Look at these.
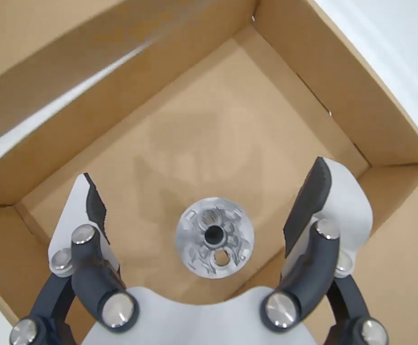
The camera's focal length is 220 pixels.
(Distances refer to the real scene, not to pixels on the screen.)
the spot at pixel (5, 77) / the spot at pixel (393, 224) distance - 0.291 m
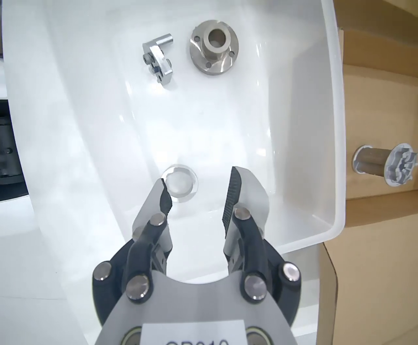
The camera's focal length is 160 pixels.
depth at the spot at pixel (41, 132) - 0.185 m
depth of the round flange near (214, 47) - 0.162 m
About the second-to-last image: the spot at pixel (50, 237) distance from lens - 0.205 m
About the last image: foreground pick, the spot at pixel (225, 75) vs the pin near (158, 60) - the pin near (158, 60)
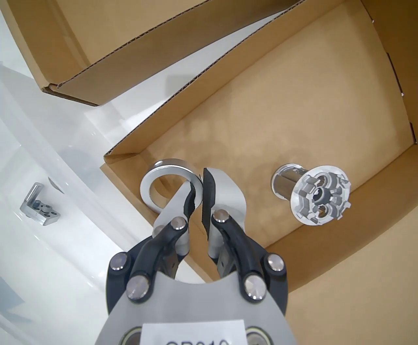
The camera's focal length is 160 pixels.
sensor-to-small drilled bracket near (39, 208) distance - 0.181 m
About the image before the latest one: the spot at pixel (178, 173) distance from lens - 0.210 m
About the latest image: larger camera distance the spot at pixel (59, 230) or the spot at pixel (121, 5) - the spot at pixel (59, 230)
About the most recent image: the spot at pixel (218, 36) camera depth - 0.146 m
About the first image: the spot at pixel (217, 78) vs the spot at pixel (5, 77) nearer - the spot at pixel (5, 77)
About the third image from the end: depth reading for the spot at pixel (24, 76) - 0.151 m
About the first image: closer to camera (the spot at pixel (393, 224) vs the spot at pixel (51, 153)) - the spot at pixel (393, 224)
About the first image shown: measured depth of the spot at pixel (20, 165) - 0.167 m
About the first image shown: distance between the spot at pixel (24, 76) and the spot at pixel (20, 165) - 0.068 m
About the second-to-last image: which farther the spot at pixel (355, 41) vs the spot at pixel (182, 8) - the spot at pixel (182, 8)
